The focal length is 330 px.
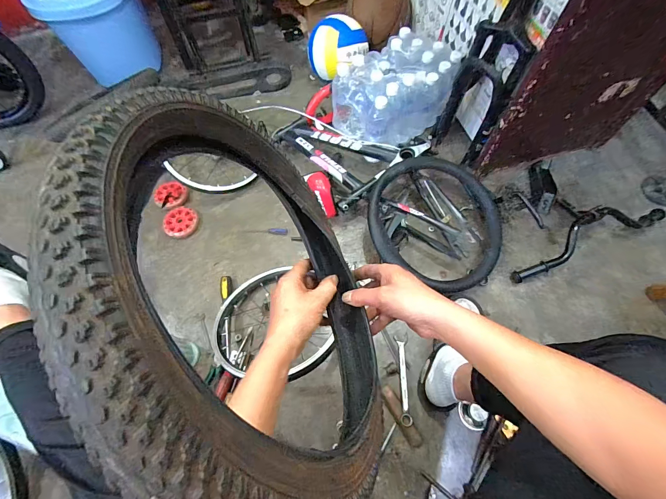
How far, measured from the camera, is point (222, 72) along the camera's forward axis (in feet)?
3.876

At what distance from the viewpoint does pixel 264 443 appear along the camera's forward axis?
18.4 cm

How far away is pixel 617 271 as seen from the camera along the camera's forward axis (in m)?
0.888

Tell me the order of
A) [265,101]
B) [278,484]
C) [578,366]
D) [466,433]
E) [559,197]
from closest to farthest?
1. [278,484]
2. [578,366]
3. [466,433]
4. [559,197]
5. [265,101]

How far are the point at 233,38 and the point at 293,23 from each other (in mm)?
259

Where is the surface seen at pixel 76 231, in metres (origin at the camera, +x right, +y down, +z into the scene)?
(-0.113, -0.008, 0.143)

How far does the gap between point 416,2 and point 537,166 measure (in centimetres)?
68.3

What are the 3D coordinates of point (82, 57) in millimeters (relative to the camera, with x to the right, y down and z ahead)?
(-875, -671, 1137)

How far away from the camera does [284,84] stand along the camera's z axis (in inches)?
47.03

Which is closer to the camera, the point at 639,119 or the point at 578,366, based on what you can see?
the point at 578,366

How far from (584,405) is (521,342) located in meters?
0.070

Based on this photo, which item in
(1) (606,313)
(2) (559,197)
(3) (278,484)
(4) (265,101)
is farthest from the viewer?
(4) (265,101)

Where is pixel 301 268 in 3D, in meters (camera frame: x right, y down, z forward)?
(-0.044, 0.026, 0.457)

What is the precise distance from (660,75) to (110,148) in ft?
3.817

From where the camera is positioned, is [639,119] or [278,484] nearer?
[278,484]

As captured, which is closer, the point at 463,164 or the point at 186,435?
the point at 186,435

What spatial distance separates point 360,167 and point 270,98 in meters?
0.438

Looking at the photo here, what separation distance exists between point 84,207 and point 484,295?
2.941ft

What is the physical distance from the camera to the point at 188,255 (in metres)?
0.945

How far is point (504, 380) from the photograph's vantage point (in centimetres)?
32.7

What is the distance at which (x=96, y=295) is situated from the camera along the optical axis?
137 mm

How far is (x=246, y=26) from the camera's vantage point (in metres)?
1.157

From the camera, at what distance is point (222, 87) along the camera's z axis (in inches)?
45.65
